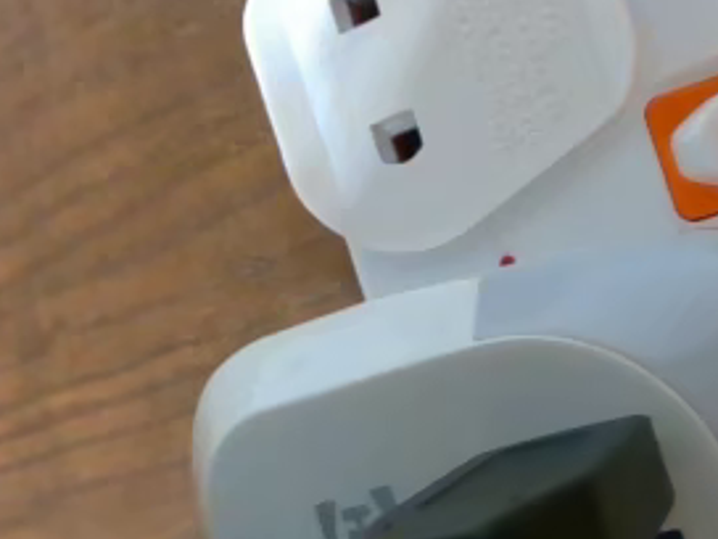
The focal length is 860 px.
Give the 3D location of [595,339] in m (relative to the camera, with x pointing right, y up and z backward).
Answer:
(0.020, -0.006, -0.071)

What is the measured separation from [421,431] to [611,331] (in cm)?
1.9

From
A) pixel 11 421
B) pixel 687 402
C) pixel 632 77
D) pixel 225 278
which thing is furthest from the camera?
pixel 11 421

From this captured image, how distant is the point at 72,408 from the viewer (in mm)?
171

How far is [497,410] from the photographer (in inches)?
2.90

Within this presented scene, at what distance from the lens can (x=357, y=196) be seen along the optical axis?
10.9cm

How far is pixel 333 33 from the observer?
10.8cm

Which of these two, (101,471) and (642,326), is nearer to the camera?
(642,326)

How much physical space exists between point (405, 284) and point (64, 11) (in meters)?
0.10

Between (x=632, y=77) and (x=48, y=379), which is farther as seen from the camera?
(x=48, y=379)

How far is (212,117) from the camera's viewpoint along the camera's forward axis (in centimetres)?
15.4

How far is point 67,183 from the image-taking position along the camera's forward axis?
0.554 feet

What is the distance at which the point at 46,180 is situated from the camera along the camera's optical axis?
171 millimetres

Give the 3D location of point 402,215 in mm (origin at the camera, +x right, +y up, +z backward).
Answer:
(6, 7, -108)

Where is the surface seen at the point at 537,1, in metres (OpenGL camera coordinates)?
(0.021, 0.031, -0.098)

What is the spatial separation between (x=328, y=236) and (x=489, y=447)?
0.08m

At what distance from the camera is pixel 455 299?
0.266 feet

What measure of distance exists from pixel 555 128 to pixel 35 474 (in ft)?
0.43

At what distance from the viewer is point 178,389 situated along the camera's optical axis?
160 millimetres

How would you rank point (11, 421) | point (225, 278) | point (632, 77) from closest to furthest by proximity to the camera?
point (632, 77) < point (225, 278) < point (11, 421)

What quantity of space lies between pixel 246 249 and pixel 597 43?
0.08 m

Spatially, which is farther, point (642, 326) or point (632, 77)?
point (632, 77)

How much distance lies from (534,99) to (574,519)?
0.204 ft
